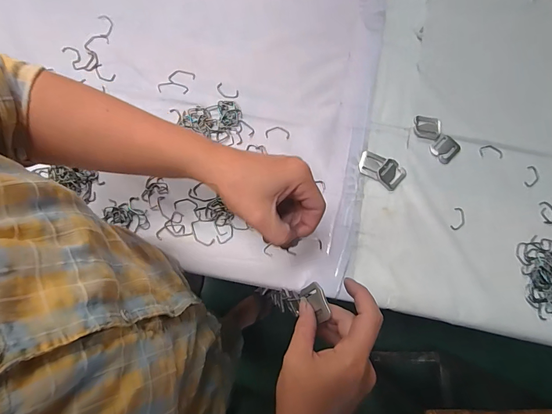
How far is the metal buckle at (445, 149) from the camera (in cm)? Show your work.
Opposite edges: (456, 141), (438, 160)
Real size ~ 3.8 cm
Size in pixels = sqrt((456 - 438)**2 + (160 - 141)**2) = 26 px
Focal length ~ 330 px
Distance from the camera = focal length * real size / size in pixels = 330 * 3.8 / 26 = 48.2 cm
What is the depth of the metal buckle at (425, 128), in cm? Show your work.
Opposite edges: (413, 128), (441, 128)
Real size ~ 4.1 cm
Size in pixels = 441 - 413 = 28 px
Distance from the camera = focal length * real size / size in pixels = 330 * 4.1 / 28 = 48.3 cm
